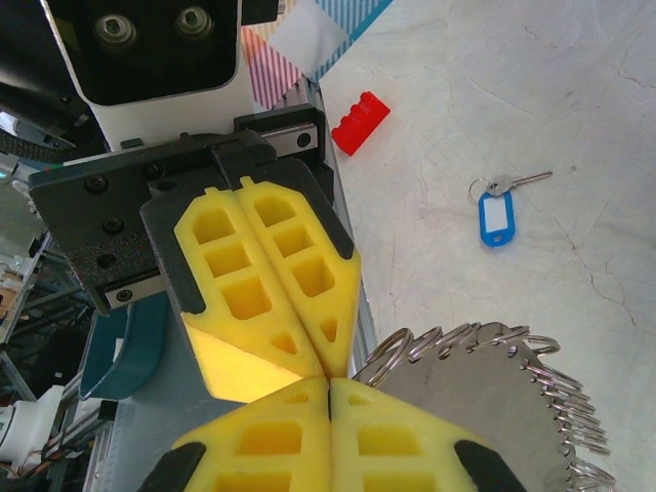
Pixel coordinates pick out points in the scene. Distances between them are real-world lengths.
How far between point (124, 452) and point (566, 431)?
625mm

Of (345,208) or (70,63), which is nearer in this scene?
(70,63)

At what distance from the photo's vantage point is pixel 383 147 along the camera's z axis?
0.403 m

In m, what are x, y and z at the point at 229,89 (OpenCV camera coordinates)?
(-0.030, -0.050, 0.127)

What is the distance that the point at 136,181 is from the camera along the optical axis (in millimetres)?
122

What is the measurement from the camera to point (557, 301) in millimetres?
227

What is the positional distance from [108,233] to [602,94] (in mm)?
292

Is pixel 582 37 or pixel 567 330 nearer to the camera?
pixel 567 330

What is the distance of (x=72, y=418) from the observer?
0.807 m

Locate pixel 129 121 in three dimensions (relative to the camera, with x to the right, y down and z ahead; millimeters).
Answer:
(-59, -38, 121)

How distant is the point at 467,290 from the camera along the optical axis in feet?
0.891

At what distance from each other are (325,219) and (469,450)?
7.2 centimetres

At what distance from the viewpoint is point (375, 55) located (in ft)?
1.599

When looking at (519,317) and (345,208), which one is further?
(345,208)

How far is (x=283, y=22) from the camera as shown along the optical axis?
22.25 inches

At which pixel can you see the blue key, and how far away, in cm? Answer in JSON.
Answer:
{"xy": [494, 217], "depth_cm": 27.2}

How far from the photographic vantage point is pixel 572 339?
21.4 cm

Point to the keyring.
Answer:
(482, 343)
